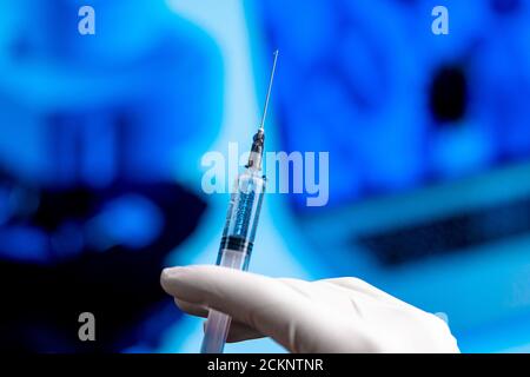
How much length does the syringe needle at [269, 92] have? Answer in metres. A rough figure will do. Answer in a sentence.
The overall length of the syringe needle at [269, 92] works out to 0.03 m.
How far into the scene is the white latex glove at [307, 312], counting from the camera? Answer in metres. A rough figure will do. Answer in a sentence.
Looking through the camera, the white latex glove at [307, 312] is about 0.36 m away.
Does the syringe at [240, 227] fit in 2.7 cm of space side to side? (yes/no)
Yes.
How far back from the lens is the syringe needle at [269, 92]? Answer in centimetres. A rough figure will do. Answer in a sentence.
The estimated depth of the syringe needle at [269, 92] from the camera is 40 cm.
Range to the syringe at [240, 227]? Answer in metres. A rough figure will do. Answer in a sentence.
In camera coordinates, the syringe at [240, 227] has a depth of 0.38 m.
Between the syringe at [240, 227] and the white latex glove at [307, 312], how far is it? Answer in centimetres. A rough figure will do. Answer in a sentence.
The 3D distance between the white latex glove at [307, 312] and the syringe at [240, 227] comes to 5 cm.
